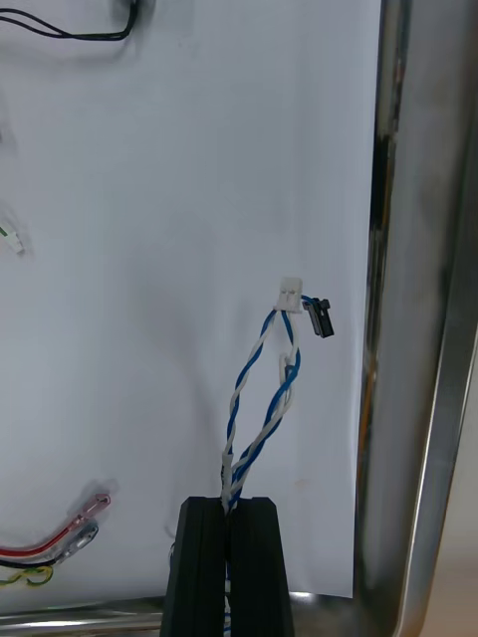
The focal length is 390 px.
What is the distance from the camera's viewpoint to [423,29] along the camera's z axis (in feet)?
0.336

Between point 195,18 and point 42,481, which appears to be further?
point 42,481

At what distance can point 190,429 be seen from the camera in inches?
6.01

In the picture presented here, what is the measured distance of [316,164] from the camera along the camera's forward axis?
0.402 ft

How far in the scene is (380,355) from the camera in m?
0.145

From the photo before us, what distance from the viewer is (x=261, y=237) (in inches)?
5.09

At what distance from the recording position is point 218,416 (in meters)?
0.151

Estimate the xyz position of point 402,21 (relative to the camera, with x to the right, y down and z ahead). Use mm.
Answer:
(48, -82, 107)

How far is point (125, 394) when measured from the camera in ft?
0.480

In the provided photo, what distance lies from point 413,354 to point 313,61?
0.102m

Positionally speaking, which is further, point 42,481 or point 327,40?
point 42,481

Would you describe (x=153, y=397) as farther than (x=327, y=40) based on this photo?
Yes

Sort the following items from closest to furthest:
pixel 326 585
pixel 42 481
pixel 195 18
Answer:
1. pixel 195 18
2. pixel 42 481
3. pixel 326 585

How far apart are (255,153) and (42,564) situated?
19.1 cm

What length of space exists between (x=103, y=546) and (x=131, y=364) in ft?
0.297

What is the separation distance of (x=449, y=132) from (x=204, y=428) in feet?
0.410

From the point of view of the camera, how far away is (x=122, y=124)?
0.116 metres

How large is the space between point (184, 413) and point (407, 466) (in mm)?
92

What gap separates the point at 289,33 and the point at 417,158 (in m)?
0.051

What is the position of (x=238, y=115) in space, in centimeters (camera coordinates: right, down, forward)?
(0.2, -6.1, 11.7)

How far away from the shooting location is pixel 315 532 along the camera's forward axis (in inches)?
6.83

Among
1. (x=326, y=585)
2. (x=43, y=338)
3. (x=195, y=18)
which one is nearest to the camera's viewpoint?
(x=195, y=18)

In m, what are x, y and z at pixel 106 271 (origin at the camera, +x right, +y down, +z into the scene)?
(-0.041, -0.016, 0.131)
